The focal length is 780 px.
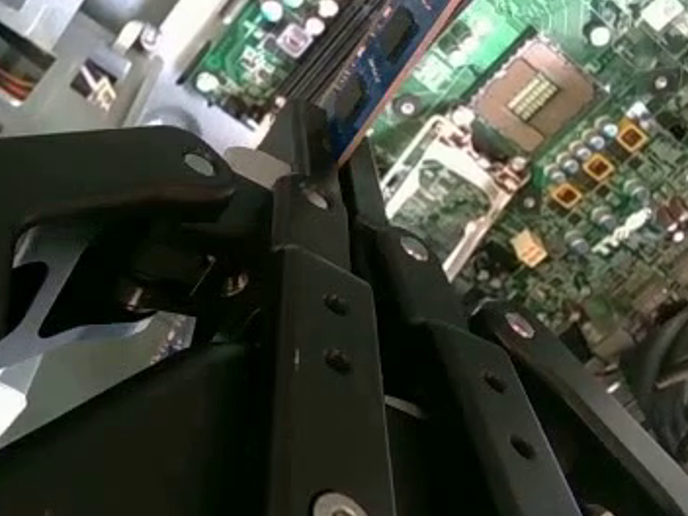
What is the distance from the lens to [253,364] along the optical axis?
0.088 m

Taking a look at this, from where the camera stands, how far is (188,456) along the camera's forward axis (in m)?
0.073

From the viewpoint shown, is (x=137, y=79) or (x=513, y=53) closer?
(x=137, y=79)

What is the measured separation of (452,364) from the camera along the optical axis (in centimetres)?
9.3

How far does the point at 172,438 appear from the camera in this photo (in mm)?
74

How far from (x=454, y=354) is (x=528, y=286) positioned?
0.297 metres

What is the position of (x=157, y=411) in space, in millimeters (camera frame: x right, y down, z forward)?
(-18, 15, 76)

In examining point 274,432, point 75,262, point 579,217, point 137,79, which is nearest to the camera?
point 274,432

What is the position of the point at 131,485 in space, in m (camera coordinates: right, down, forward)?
(-0.018, 0.019, 0.067)

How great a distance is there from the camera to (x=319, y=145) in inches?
5.57

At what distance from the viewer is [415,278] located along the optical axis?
0.388ft

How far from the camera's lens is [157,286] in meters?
0.110

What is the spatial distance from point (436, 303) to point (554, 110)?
237 mm

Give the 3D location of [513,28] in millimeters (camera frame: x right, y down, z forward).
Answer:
(68, -92, 308)

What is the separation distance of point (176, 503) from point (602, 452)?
0.192ft

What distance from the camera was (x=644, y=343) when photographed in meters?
0.342

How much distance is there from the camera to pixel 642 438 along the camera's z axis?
10.8cm

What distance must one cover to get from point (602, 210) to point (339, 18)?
0.500ft

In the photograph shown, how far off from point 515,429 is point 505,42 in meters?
0.251

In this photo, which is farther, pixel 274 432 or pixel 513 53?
pixel 513 53

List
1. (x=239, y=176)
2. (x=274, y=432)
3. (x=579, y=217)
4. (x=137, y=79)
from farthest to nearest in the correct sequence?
(x=579, y=217) > (x=137, y=79) > (x=239, y=176) > (x=274, y=432)

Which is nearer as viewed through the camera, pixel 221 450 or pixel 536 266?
pixel 221 450
